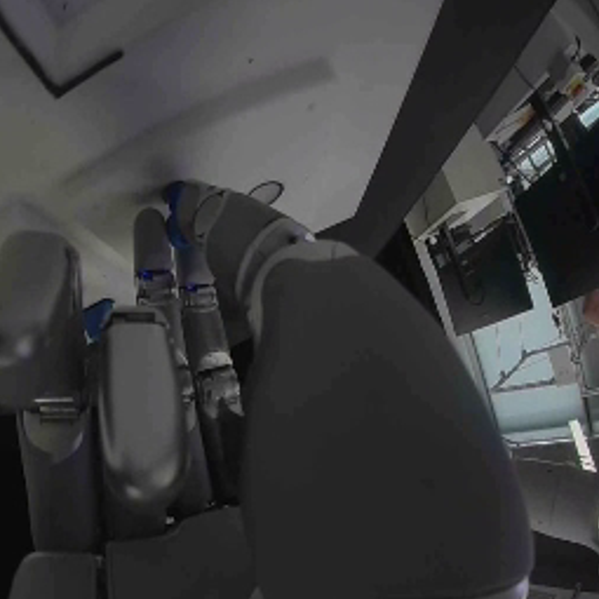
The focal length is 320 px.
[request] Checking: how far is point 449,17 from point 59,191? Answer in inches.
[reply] 6.6 inches
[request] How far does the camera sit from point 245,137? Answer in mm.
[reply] 117 millimeters
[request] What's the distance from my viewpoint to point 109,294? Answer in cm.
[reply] 17.0 centimeters
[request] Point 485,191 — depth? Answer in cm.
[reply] 145.5 centimeters
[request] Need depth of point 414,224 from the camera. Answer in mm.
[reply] 1642 millimeters
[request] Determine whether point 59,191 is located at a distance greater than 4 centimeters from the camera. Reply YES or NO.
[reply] YES
